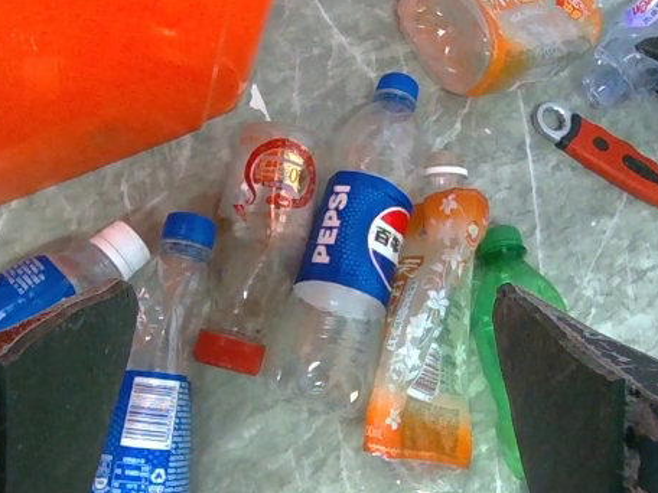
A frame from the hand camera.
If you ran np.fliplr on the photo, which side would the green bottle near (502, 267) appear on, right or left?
Left

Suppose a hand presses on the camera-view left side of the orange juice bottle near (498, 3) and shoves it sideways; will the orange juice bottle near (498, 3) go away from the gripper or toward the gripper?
Away from the gripper

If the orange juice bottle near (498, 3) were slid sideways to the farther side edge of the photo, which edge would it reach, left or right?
Left

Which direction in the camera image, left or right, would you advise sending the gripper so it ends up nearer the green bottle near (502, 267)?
Right

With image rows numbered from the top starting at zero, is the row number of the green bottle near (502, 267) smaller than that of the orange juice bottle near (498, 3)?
No

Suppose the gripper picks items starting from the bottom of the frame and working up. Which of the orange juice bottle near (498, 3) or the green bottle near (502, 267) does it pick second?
The orange juice bottle

